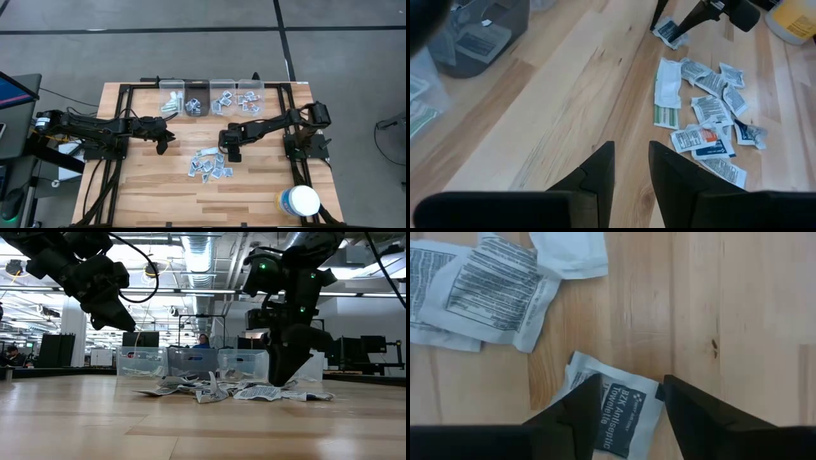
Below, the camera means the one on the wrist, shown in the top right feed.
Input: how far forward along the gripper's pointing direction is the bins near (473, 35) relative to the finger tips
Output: ~11 centimeters
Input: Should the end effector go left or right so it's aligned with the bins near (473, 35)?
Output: left
